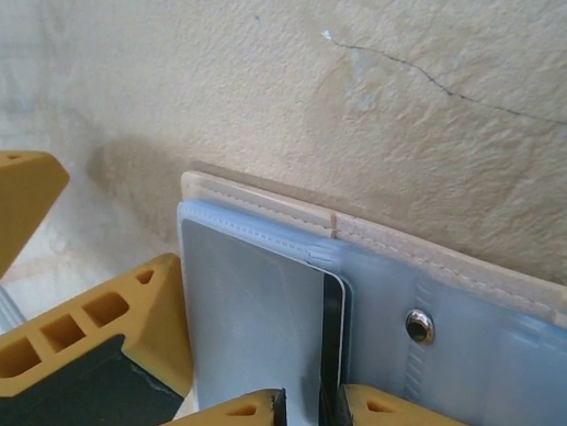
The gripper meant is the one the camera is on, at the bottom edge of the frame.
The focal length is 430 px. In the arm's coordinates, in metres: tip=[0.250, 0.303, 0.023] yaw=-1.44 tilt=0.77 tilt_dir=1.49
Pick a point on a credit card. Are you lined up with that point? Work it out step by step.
Credit card: at (291, 318)
Spot straight below the gripper: (329, 394)
Gap right in the picture ≈ -0.012 m
Gap up in the picture ≈ 0.015 m
Picture right, in the arm's axes = (cos(yaw), sin(yaw)) = (cos(-1.44), sin(-1.44)) = (0.130, -0.991)
Picture up, in the arm's axes = (-sin(yaw), cos(yaw)) = (0.991, 0.130)
Move = gap right × picture right + gap up × picture up = -0.012 × (0.130, -0.991) + 0.015 × (0.991, 0.130) = (0.013, 0.014) m
New position = tip + move = (0.250, 0.303) + (0.013, 0.014) = (0.263, 0.317) m
Length of the move = √(0.013² + 0.014²) = 0.019 m
Lined up (within 0.02 m)? 0.019 < 0.02, so yes
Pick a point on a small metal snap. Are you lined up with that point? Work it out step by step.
Small metal snap: at (419, 326)
Spot straight below the gripper: (329, 394)
Gap right in the picture ≈ 0.019 m
Gap up in the picture ≈ 0.023 m
Picture right, in the arm's axes = (cos(yaw), sin(yaw)) = (cos(-1.44), sin(-1.44)) = (0.130, -0.991)
Picture up, in the arm's axes = (-sin(yaw), cos(yaw)) = (0.991, 0.130)
Move = gap right × picture right + gap up × picture up = 0.019 × (0.130, -0.991) + 0.023 × (0.991, 0.130) = (0.025, -0.016) m
New position = tip + move = (0.250, 0.303) + (0.025, -0.016) = (0.275, 0.287) m
Length of the move = √(0.025² + (-0.016)²) = 0.030 m
Lined up (within 0.02 m)? 0.030 ≥ 0.02, so no
